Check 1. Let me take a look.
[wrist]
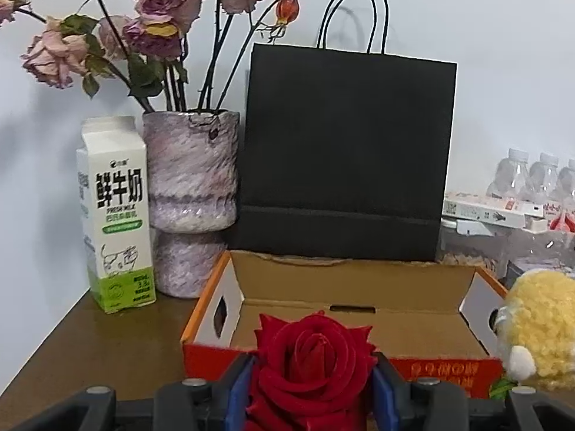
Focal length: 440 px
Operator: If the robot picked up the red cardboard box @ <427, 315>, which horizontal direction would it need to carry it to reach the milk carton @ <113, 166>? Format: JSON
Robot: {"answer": "left"}
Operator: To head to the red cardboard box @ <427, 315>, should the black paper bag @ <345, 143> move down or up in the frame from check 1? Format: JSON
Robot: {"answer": "down"}
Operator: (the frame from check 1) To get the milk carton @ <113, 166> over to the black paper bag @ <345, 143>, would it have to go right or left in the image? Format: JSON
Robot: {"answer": "right"}
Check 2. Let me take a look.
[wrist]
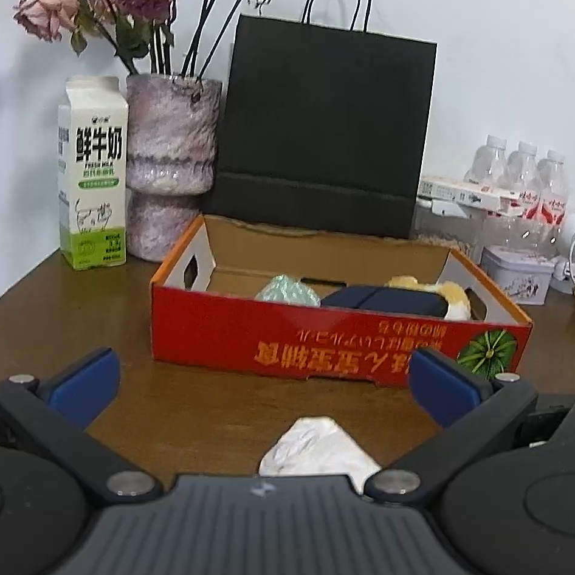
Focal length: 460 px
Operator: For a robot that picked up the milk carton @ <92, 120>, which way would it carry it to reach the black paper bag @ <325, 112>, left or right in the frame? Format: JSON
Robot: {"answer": "right"}
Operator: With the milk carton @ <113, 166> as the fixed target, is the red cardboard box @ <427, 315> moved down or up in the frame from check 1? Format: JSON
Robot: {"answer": "up"}
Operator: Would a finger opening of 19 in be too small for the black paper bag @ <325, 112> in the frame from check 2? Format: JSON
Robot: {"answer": false}
